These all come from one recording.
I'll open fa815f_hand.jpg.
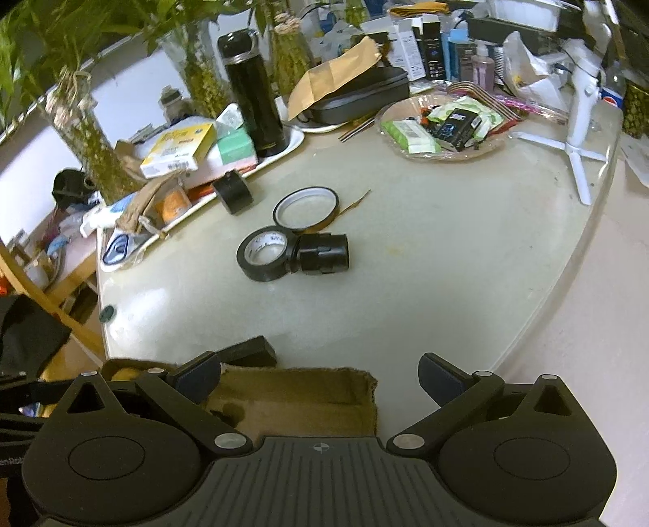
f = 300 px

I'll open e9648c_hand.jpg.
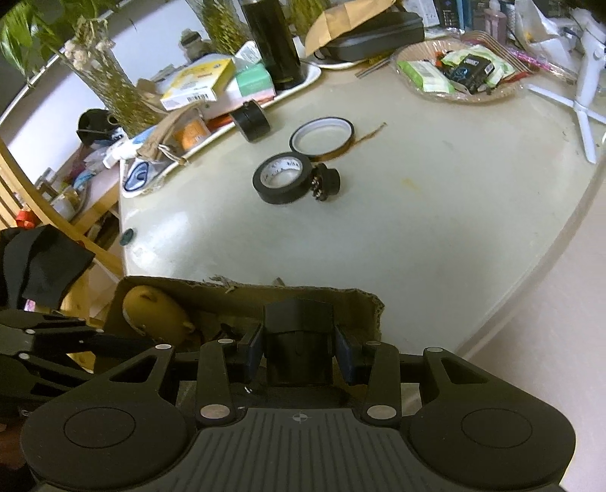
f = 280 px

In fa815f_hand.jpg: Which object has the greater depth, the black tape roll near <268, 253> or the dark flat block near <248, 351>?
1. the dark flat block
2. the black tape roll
2
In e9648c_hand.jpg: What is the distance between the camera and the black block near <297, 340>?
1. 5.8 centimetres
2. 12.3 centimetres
2
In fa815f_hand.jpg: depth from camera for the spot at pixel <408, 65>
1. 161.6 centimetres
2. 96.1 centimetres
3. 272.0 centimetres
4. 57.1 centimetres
4
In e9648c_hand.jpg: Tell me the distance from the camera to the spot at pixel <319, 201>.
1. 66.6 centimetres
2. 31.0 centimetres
2
